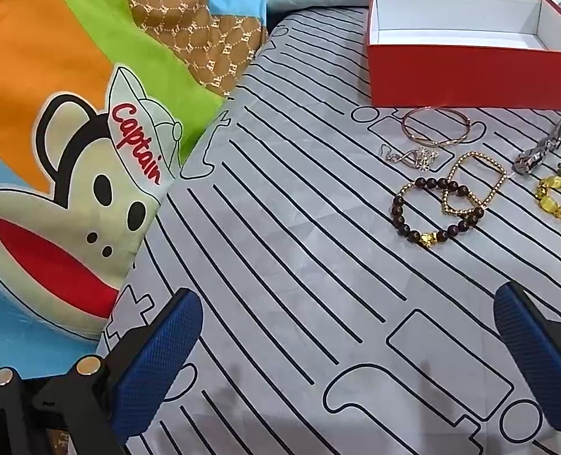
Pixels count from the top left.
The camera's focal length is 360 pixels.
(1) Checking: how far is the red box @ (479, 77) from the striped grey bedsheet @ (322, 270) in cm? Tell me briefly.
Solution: About 21.1 centimetres apart.
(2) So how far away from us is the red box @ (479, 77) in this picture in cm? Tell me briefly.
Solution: Estimated at 25.5 centimetres.
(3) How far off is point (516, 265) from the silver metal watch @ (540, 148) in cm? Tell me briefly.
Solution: Just about 11.2 centimetres.
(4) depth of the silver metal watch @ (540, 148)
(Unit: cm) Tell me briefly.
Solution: It's about 23.0 centimetres away.
